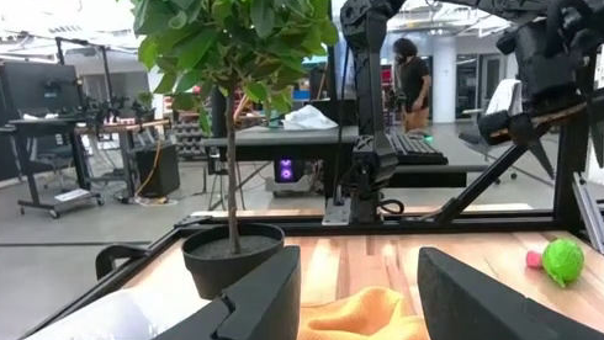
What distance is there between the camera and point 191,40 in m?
0.38

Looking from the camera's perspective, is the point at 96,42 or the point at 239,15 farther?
the point at 96,42

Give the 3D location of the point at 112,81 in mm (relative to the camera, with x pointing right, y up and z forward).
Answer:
(-2335, 1085, 5123)

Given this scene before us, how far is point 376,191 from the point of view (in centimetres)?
73.6

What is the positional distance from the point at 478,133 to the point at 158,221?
10.942ft

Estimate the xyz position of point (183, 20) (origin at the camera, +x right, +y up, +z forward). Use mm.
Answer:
(-103, 130, 362)

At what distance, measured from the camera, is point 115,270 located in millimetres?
617

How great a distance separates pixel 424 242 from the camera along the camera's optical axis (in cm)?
70.1

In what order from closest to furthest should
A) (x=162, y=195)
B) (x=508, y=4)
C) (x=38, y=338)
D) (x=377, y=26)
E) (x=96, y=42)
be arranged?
(x=38, y=338) → (x=508, y=4) → (x=377, y=26) → (x=162, y=195) → (x=96, y=42)

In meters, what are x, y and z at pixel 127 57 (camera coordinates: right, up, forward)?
(-2.138, 1.381, 5.098)

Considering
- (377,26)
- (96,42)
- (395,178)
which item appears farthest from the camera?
(96,42)

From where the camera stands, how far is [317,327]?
39.1 centimetres

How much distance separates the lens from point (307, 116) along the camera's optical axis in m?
1.43

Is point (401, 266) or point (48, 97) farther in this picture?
point (48, 97)

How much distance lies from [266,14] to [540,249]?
1.894 feet

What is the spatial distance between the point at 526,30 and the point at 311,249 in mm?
461

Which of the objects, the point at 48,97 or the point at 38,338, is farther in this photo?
the point at 48,97

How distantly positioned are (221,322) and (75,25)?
5817 mm

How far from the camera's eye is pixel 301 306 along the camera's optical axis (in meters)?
0.50

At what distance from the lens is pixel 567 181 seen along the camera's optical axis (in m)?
0.70

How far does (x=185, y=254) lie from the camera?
0.47 meters

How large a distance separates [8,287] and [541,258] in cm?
288.0

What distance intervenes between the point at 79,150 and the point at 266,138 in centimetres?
359.1
